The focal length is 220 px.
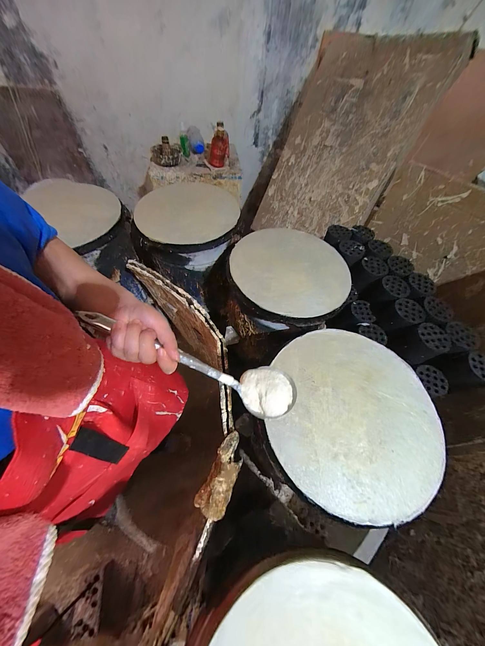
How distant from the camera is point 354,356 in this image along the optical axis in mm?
543

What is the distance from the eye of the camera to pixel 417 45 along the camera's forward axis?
0.94 metres

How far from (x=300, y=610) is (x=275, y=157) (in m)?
2.02

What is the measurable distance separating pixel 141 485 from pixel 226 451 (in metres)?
0.93

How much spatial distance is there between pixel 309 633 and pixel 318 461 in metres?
0.21

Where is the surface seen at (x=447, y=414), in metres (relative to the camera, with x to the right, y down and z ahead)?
(0.818, 0.364, 0.869)

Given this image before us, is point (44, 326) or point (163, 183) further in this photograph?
point (163, 183)

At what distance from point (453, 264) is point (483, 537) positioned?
1065mm

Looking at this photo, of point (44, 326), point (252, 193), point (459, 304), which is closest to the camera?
point (44, 326)

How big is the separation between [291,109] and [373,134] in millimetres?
761

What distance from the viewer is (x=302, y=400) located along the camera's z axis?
1.560 ft

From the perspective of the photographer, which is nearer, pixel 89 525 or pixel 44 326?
pixel 44 326

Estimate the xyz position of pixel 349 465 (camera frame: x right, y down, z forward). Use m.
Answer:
(0.204, 0.273, 0.417)

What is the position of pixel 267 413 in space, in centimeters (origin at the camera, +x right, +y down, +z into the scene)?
(4.0, 14.6, 35.4)

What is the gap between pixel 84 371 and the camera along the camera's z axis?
0.20 metres

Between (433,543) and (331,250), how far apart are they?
1109 mm

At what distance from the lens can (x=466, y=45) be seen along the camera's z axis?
2.623 ft

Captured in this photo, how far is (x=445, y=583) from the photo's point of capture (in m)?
0.67

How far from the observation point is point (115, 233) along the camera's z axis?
0.79m

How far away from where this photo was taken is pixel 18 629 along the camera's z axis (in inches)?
6.41

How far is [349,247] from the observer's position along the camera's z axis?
0.88m

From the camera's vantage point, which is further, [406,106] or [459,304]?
[459,304]

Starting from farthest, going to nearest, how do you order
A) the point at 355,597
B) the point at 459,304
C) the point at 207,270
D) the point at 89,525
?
the point at 459,304 > the point at 207,270 > the point at 89,525 > the point at 355,597
